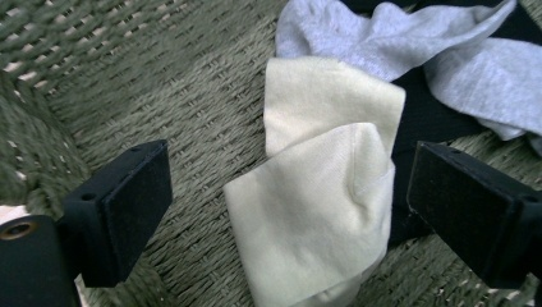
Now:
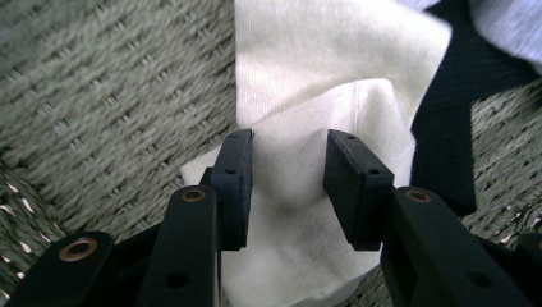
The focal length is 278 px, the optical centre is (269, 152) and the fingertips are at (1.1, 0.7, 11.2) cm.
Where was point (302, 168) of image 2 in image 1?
[315, 183]
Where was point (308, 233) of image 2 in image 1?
[319, 235]
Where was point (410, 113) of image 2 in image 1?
[388, 148]
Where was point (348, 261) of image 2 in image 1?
[351, 259]
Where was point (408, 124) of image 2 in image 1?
[387, 157]
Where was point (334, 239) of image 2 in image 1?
[340, 239]
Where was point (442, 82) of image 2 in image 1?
[410, 129]
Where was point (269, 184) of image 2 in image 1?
[291, 196]
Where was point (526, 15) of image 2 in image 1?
[462, 86]
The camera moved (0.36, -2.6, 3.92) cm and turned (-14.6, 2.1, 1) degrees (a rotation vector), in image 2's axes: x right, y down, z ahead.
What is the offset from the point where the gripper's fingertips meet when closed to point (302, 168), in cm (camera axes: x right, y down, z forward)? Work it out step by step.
Match in image 1: (315, 183)
Lens distortion: small
Without the rotation = (315, 183) rotated by (14.6, -2.1, -1) degrees = (305, 111)
Parallax in y = 111 − 168 = -57 px
Pixels from centre = 111 − 152 = -41 px
Depth = (focal length × move down − pixels from centre × move ahead) ÷ parallax = (278 × (-2.6) − (-41) × 3.92) ÷ (-57) = (-722.8 − (-160.72)) ÷ (-57) = -562.08 ÷ (-57) = 9.9 cm
Right of the camera = (x − centre x) × depth ÷ focal length = (302 − 269) × 9.9 ÷ 278 = 1.2 cm
Down from the camera = (y − centre y) × depth ÷ focal length = (168 − 152) × 9.9 ÷ 278 = 0.6 cm
From the fingertips = (right, down, depth) − fingertips = (1.2, 0.6, 9.9) − (1.1, 0.7, 11.2) = (0.1, -0.1, -1.3) cm
Would the fingertips close on that exact spot? yes
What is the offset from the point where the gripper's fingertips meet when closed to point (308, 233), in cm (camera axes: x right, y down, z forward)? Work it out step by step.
Match in image 1: (319, 235)
Lens distortion: small
Without the rotation = (319, 235) rotated by (14.6, -2.1, -1) degrees = (307, 161)
Parallax in y = 161 − 233 = -72 px
Pixels from centre = 161 − 152 = 9 px
Depth = (focal length × move down − pixels from centre × move ahead) ÷ parallax = (278 × (-2.6) − 9 × 3.92) ÷ (-72) = (-722.8 − 35.28) ÷ (-72) = -758.08 ÷ (-72) = 10.5 cm
Right of the camera = (x − centre x) × depth ÷ focal length = (308 − 269) × 10.5 ÷ 278 = 1.5 cm
Down from the camera = (y − centre y) × depth ÷ focal length = (233 − 152) × 10.5 ÷ 278 = 3.1 cm
From the fingertips = (right, down, depth) − fingertips = (1.5, 3.1, 10.5) − (1.1, 0.7, 11.2) = (0.4, 2.4, -0.7) cm
Would the fingertips close on that exact spot? no
